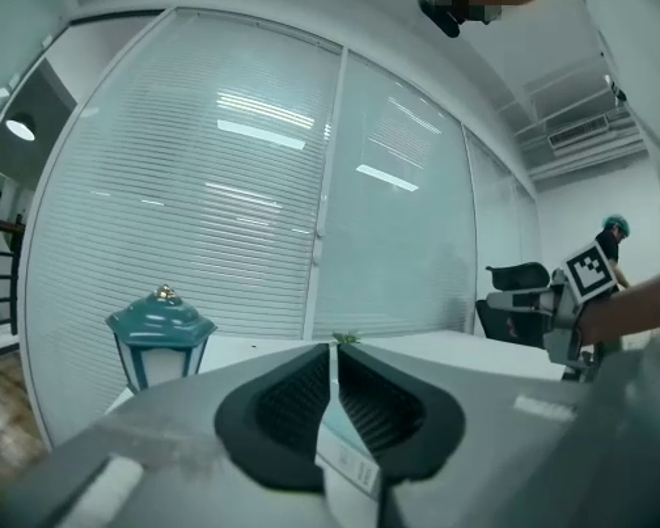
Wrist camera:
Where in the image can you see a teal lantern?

160,334

